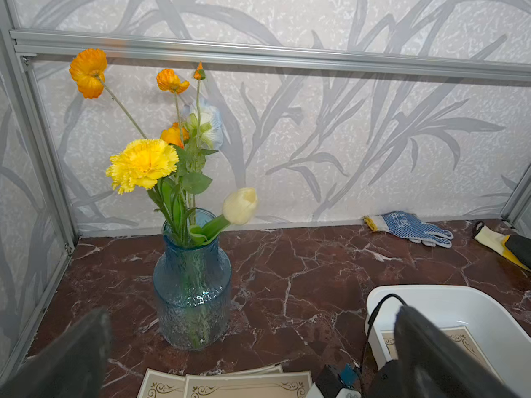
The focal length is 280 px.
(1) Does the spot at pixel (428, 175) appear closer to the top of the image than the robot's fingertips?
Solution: Yes
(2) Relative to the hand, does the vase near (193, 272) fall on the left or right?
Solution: Left
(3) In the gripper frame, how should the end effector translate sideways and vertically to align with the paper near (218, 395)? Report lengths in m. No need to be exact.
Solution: Left by 0.05 m, then down by 0.38 m
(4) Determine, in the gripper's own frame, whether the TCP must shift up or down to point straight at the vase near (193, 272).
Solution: Down
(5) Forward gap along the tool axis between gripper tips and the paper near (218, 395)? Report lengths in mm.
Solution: About 158 mm
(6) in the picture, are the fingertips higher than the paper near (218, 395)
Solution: Yes
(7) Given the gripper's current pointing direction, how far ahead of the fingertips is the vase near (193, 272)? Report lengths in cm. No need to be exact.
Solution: About 23 cm
